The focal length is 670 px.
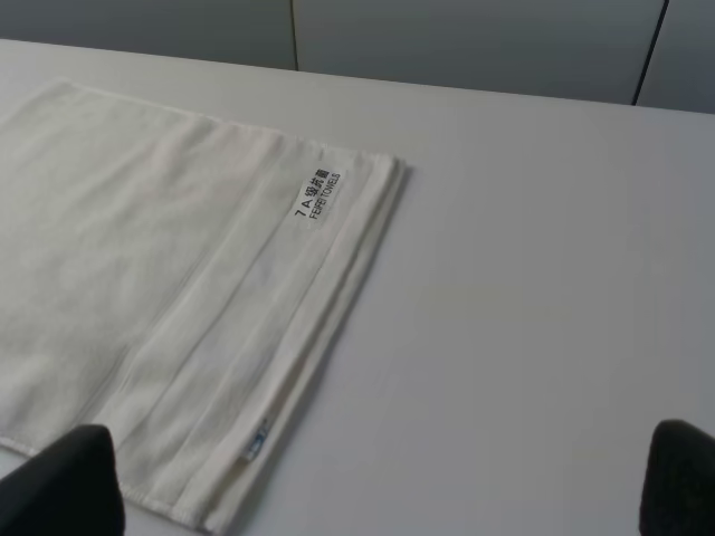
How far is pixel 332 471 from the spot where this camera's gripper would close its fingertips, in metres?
0.29

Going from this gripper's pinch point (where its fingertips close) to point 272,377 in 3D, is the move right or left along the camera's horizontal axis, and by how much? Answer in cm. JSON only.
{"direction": "left", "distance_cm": 5.9}

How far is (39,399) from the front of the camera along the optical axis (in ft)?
1.39

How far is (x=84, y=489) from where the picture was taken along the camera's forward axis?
0.10m

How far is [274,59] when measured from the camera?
0.80 meters

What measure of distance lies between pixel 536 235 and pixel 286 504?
275mm

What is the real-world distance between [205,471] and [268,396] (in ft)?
0.19

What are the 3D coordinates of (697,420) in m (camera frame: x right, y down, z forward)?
(0.206, 0.089, 0.411)

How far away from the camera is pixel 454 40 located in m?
0.73

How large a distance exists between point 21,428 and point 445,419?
0.844 ft

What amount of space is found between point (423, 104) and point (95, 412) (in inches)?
15.66

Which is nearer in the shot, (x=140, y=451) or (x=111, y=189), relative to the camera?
(x=140, y=451)

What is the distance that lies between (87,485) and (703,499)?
0.09 metres

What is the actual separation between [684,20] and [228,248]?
49.7 centimetres

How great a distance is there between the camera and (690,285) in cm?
48.3

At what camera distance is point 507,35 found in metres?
0.71

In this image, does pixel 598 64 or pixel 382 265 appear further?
pixel 598 64

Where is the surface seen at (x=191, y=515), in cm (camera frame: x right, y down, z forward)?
(-9.0, 13.3, 37.3)

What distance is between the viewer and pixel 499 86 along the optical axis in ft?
2.48

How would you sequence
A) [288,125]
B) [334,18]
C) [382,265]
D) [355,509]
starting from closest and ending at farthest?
1. [355,509]
2. [382,265]
3. [288,125]
4. [334,18]

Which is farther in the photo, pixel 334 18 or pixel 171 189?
pixel 334 18

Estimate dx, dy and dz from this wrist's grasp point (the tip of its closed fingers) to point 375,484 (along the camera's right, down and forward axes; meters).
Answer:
(0.007, 0.090, 0.268)

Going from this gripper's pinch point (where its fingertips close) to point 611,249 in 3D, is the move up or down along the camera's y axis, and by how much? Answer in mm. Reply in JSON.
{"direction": "up", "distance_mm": 48}

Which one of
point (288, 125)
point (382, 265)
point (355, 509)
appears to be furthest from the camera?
point (288, 125)

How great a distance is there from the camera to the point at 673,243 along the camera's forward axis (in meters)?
0.51

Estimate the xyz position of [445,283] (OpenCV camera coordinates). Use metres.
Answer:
(0.065, 0.007, 0.488)

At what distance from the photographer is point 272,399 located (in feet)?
1.38
